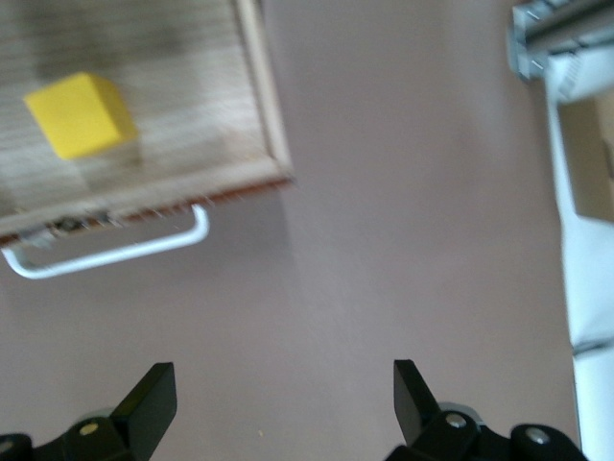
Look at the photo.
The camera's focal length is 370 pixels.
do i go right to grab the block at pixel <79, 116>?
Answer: No
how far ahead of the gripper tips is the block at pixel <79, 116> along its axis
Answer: 12.6 centimetres
